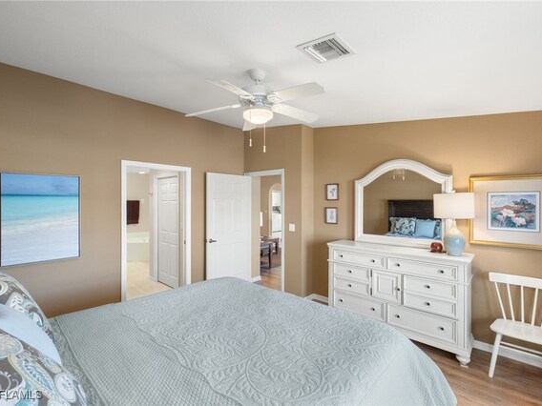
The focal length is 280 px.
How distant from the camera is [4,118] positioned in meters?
2.49

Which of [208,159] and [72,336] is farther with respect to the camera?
[208,159]

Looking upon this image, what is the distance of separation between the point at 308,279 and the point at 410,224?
1.64m

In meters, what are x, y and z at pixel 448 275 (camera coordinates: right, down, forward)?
(1.72, 0.71, 2.67)

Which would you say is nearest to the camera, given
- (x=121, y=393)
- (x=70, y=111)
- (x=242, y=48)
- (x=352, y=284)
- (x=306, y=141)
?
(x=121, y=393)

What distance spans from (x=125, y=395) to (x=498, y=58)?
2.90 metres

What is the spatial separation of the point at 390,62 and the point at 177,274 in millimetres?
3914

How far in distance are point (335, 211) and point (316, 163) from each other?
78 centimetres

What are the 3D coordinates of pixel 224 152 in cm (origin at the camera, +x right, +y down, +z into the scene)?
(-70, -76, 434)

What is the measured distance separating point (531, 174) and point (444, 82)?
4.44ft

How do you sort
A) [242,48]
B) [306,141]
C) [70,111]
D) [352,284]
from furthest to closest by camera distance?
[306,141], [352,284], [70,111], [242,48]

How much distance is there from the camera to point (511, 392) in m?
2.25

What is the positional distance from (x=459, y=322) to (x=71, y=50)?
4.01 meters

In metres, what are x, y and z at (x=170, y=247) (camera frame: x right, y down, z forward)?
(-1.62, 0.72, 4.64)

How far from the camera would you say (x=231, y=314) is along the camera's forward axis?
1.87 metres

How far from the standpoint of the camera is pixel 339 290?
3455 mm

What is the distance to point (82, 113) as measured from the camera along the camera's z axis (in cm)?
291

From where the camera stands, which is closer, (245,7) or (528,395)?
(245,7)

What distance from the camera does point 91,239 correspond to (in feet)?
9.76

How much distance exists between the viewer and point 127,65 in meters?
2.36

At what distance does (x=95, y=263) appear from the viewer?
3.01 meters

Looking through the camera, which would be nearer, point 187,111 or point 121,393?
point 121,393

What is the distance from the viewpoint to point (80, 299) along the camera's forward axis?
9.54ft
